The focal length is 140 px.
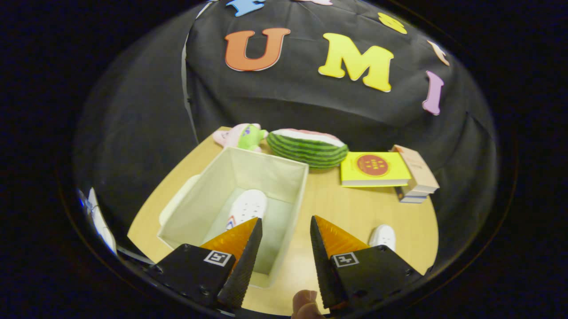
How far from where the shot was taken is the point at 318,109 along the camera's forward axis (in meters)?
0.626

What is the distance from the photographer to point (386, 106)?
0.534 metres

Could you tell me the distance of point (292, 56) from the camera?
47.0cm

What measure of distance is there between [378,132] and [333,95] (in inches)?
12.82

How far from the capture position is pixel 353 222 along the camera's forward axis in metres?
0.354

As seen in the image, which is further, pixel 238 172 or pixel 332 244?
pixel 238 172

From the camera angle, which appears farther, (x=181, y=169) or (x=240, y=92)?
(x=240, y=92)

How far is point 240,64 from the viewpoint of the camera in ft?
1.703

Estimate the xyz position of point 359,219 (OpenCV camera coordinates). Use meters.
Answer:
(0.217, 0.205, 0.362)

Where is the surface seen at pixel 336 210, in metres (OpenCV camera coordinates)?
(0.145, 0.168, 0.387)

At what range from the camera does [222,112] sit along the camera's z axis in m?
0.740

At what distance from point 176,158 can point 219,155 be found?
0.751 meters

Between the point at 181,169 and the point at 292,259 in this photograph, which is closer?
the point at 292,259

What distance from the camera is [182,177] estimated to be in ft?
1.265

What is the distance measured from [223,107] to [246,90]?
19.1 cm

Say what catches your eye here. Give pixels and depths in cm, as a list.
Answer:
- watermelon-slice cushion [308, 148]: 43.0 cm
- yellow book [372, 168]: 45.5 cm
- pale fabric storage box [266, 175]: 31.7 cm

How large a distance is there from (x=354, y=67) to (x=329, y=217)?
2.302 feet

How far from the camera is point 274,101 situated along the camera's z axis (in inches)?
25.09
